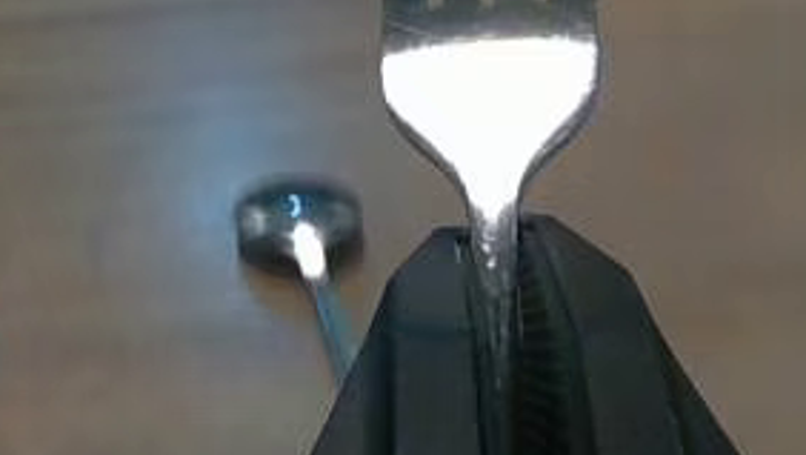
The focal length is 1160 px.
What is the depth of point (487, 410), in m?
0.080
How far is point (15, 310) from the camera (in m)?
0.329
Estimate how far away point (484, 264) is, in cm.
9.8
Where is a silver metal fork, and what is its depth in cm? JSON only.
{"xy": [487, 67], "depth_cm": 12.3}
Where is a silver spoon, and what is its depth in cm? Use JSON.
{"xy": [295, 224], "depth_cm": 34.2}
